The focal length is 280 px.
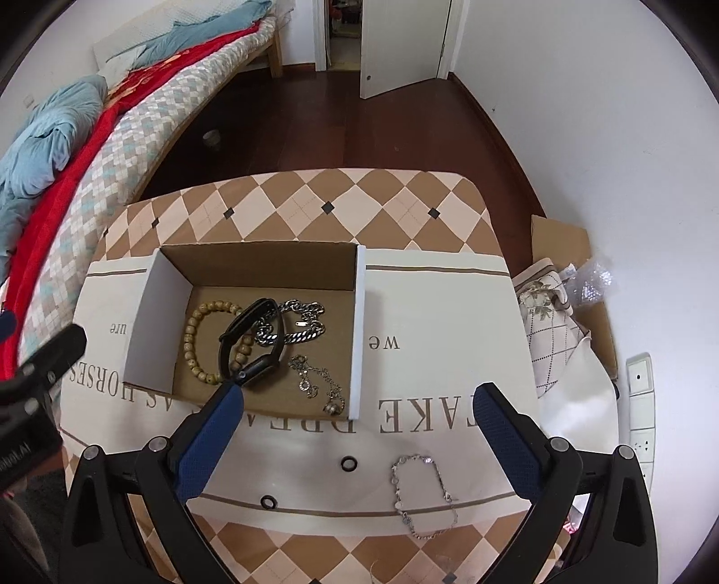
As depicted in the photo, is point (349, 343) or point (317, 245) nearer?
point (317, 245)

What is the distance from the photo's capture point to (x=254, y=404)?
214mm

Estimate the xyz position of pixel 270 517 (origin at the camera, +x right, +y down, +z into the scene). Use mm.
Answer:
(-73, 179, 175)

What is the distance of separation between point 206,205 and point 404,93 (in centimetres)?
156.4

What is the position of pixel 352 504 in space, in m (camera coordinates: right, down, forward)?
(-0.004, 0.162, 0.184)

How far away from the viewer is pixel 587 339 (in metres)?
0.522

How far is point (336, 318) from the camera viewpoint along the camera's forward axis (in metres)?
0.246

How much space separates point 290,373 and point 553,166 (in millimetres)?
1050

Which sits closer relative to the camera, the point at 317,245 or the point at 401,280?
the point at 317,245

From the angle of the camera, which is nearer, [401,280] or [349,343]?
[349,343]

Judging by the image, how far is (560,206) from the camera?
0.713 metres

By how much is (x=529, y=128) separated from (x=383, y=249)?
106.8 centimetres

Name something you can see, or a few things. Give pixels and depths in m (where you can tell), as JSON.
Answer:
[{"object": "open cardboard box", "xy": [360, 333], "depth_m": 0.168}, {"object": "cream cloth", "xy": [450, 315], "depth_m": 0.251}, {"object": "chunky silver chain", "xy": [300, 324]}, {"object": "slim silver bracelet", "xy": [423, 494]}, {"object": "black smart band", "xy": [251, 342]}, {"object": "thin silver chain", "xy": [305, 372]}]

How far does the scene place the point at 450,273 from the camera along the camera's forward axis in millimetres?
269

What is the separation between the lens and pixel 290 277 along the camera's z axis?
0.778 ft

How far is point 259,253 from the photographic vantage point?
206mm

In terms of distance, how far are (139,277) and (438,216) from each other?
36.7 cm

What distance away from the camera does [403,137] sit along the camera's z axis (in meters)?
1.058
